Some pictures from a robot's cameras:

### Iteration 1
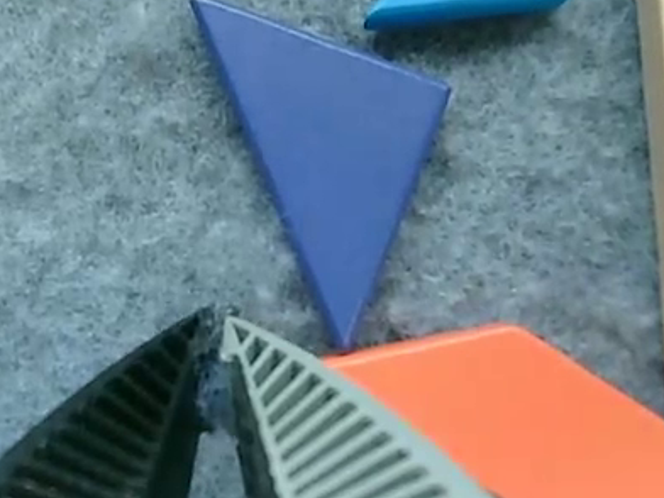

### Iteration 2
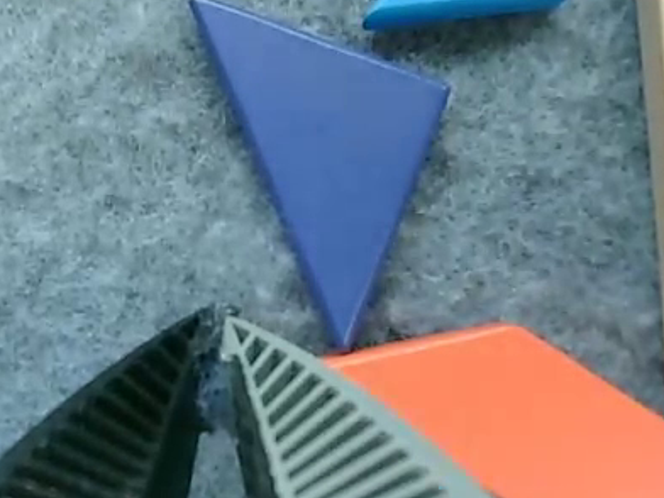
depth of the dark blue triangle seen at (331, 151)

5.0 inches.

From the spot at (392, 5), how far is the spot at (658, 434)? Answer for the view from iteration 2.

3.1 inches.

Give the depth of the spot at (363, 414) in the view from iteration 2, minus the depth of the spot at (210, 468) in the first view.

-1.3 inches.

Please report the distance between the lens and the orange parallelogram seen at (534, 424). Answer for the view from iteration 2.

4.9 inches.

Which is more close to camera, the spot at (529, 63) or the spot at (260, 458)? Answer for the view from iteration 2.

The spot at (260, 458).

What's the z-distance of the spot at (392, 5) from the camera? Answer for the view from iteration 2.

5.0 inches.

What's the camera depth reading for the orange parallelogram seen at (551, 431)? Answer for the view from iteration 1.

4.9 inches.

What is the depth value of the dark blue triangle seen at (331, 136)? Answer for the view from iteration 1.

5.0 inches.

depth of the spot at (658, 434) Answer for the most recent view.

4.9 inches.

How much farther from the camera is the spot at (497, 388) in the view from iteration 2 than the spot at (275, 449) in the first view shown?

1.2 inches.

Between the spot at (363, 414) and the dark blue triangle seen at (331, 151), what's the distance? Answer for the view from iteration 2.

1.8 inches.

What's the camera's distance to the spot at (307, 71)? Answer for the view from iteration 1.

5.0 inches.

